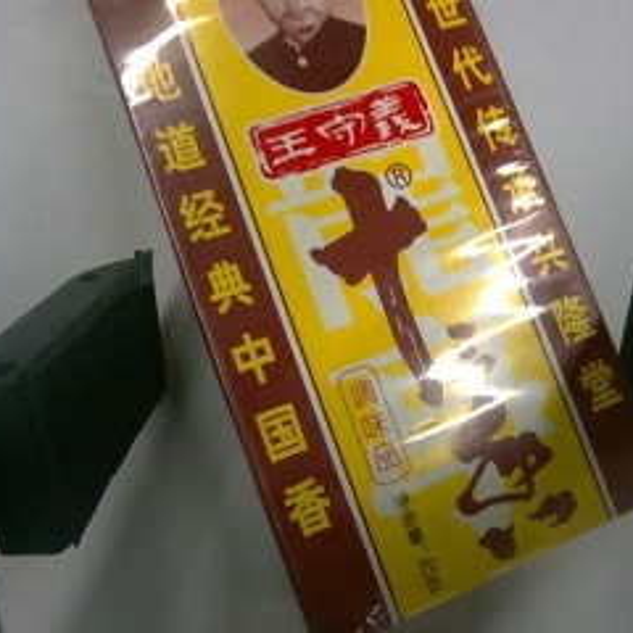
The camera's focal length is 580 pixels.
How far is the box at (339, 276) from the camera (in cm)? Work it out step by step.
Actual size ≈ 5.7 cm
Edge pixels: (205, 326), (552, 199)
Size in the image = √((552 - 205)² + (326 - 199)²) = 370 px
Depth = focal length · actual size / size in the image = 580 · 5.7 / 370 = 8.9 cm
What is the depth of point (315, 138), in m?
0.09
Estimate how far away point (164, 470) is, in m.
0.10
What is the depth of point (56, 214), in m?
0.10
